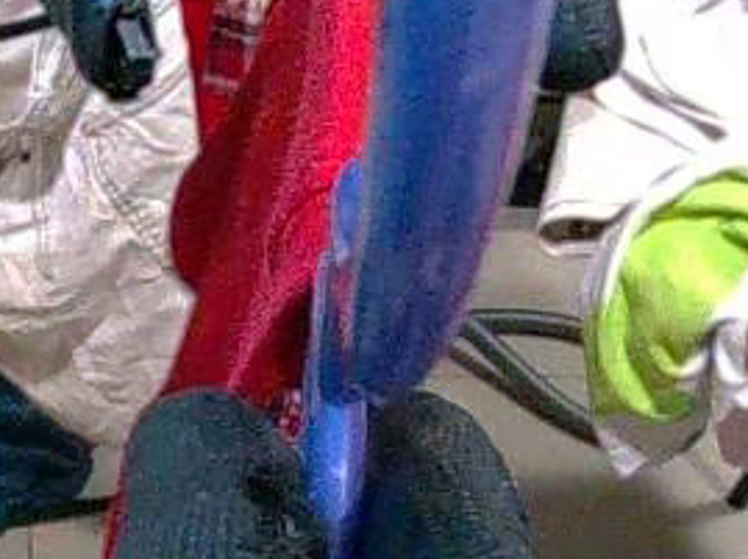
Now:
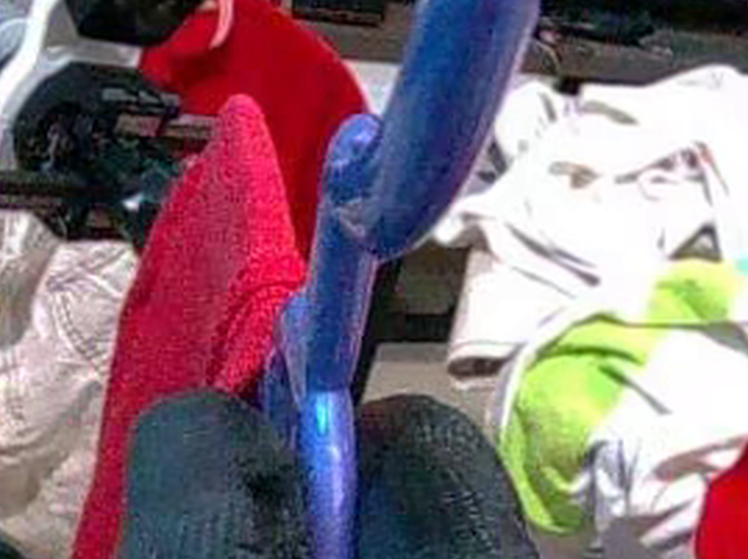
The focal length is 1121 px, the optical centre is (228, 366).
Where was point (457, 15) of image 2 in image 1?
on the gripper
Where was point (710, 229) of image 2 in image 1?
out of view
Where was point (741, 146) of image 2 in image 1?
out of view
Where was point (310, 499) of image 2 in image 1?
on the gripper
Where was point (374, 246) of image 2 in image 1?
on the gripper
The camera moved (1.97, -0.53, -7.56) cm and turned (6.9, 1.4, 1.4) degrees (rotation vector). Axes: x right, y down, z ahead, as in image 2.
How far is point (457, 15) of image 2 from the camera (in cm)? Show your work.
In image 1: it moves with the camera, so can't triangulate
Depth by eye ≈ 5.7 cm
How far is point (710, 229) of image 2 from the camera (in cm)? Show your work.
In image 1: out of view, so can't triangulate
Depth by eye ≈ 75.3 cm
